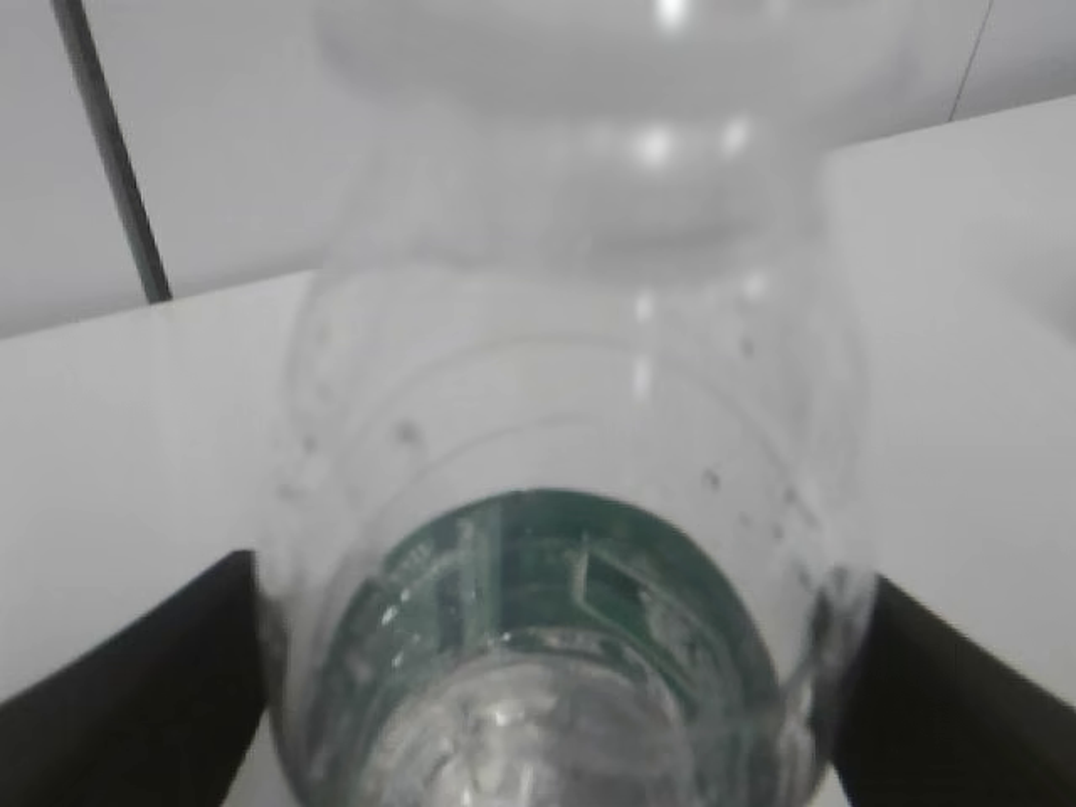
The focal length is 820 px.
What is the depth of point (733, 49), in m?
0.348
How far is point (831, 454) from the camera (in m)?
0.247
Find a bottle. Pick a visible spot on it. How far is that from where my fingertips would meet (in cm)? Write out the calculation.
Where the fingertips would meet: pixel (553, 593), depth ≈ 12.0 cm
Bottle: pixel (479, 360), depth ≈ 27.3 cm
Forward = object depth - fingertip depth = 27.3 - 12.0 = 15.3 cm
Right of the fingertips ≈ -2.1 cm
Down from the fingertips ≈ -3.7 cm
Distance = sqrt(forward^2 + right^2 + down^2) = sqrt(15.3^2 + (-2.1)^2 + (-3.7)^2) = 15.9 cm
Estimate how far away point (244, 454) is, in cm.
23.5
